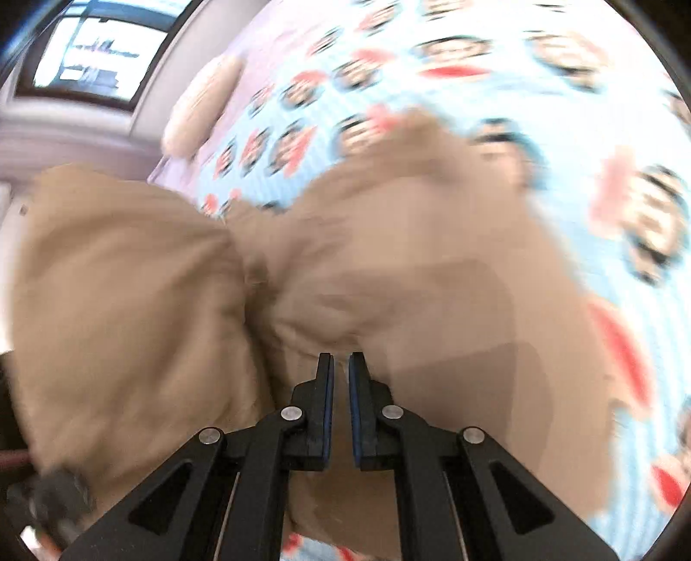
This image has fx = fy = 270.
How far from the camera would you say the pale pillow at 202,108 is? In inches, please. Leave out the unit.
18.7
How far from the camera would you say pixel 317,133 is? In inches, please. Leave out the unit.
10.5
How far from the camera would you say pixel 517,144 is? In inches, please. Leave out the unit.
5.0
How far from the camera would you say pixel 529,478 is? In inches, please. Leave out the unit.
1.6
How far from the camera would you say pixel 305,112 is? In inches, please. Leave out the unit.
11.1
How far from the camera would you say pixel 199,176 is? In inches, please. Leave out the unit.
21.2
